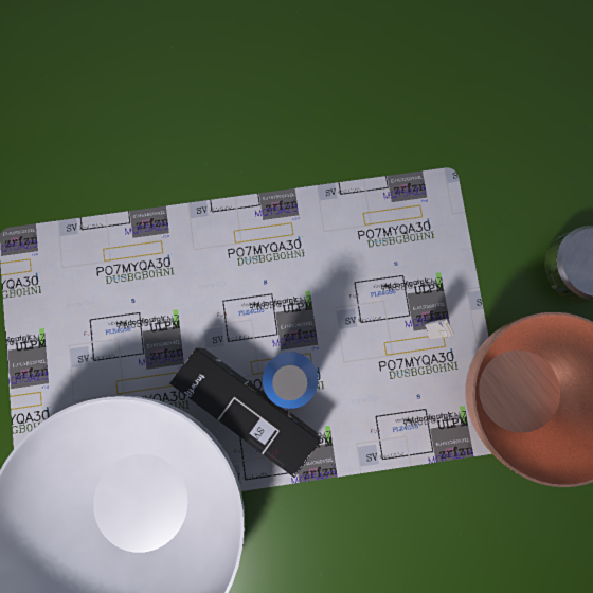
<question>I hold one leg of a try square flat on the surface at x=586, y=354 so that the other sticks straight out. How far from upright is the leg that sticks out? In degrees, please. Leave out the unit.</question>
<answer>65</answer>
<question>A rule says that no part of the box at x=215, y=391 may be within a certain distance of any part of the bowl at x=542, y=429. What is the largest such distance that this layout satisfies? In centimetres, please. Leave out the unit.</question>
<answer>15.2</answer>
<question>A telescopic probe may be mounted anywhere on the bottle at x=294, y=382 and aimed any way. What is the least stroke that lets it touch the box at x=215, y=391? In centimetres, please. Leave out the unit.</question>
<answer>0.7</answer>
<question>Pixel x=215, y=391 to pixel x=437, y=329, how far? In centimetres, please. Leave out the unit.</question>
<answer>24.2</answer>
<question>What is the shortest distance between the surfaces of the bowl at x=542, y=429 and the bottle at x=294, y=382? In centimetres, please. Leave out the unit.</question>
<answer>15.0</answer>
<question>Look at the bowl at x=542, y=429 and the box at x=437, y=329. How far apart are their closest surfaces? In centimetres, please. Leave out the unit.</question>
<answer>2.9</answer>
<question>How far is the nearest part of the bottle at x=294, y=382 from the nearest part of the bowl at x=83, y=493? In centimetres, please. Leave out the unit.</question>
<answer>6.7</answer>
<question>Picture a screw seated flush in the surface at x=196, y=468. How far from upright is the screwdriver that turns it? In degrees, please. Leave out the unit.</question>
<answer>27</answer>
